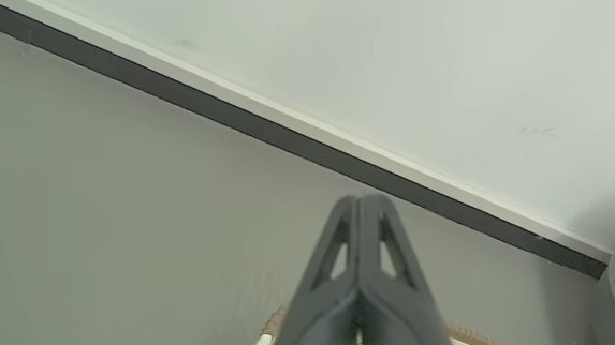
Operator: Estimate the distance from the camera to the surface at [496, 41].
Robot: 655 mm
Operator: Is the distance from the camera to the surface at [199, 317] smaller than the distance from the camera to the surface at [443, 80]? Reply YES or NO.
Robot: YES
Operator: What distance separates the surface at [133, 203] from the camera?
Robot: 629 mm
Operator: The surface at [229, 5] — depth?
Robot: 667 mm
Operator: Depth estimate for the surface at [493, 40], please.
Robot: 653 mm
